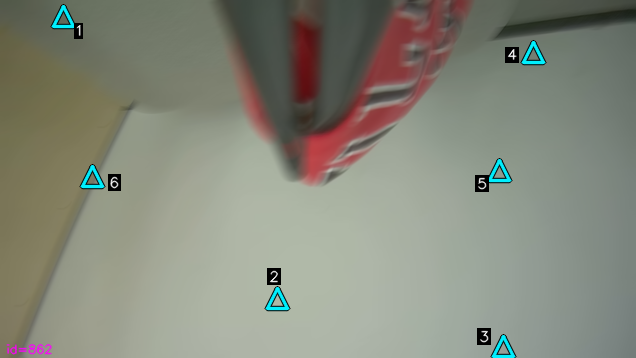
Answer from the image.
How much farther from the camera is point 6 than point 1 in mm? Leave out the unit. 488
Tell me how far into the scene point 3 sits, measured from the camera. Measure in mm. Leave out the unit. 440
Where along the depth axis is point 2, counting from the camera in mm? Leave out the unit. 601
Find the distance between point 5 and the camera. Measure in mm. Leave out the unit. 565
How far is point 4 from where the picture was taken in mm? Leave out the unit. 629
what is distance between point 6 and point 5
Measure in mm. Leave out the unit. 1394
